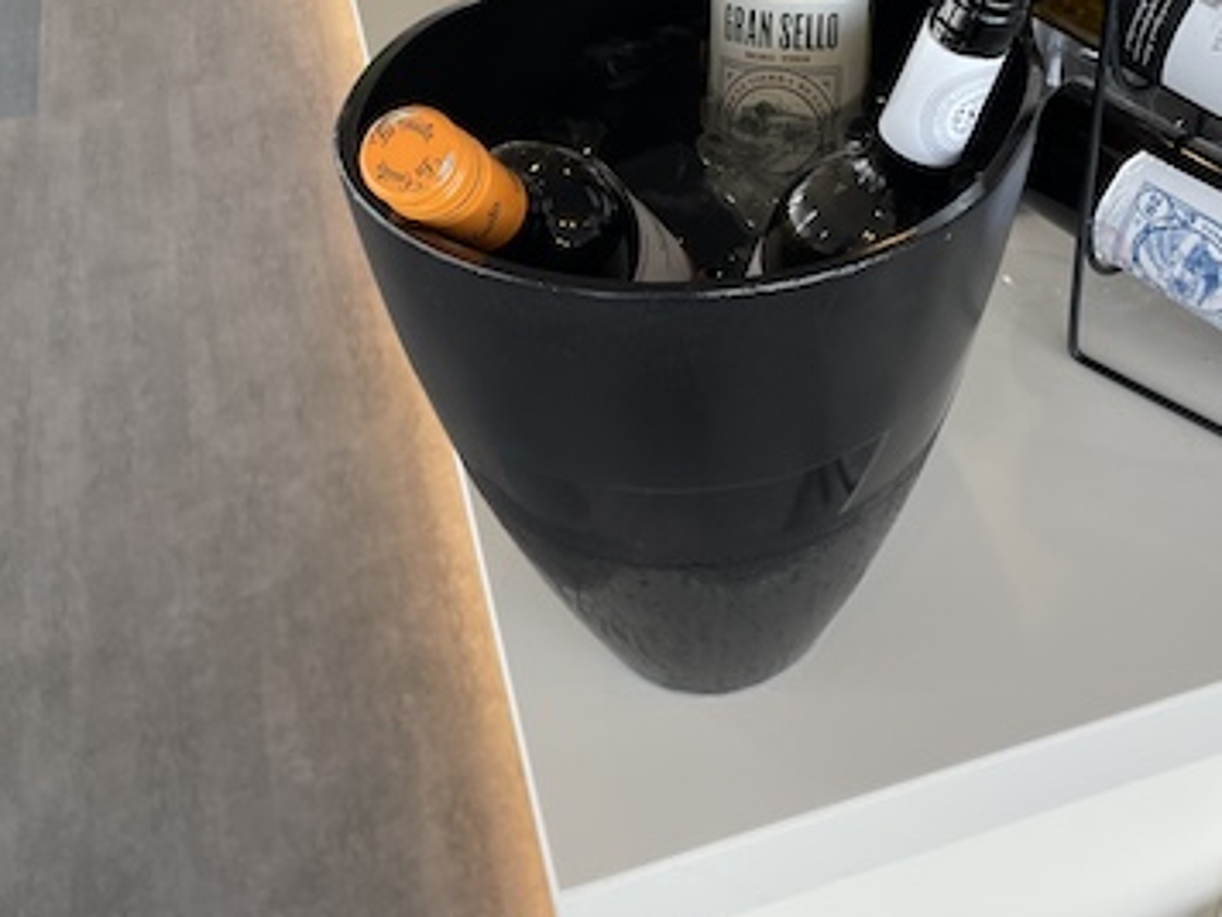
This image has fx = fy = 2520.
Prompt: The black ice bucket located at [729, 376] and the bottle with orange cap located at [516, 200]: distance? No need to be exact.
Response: The black ice bucket located at [729, 376] and the bottle with orange cap located at [516, 200] are 0.10 metres apart.

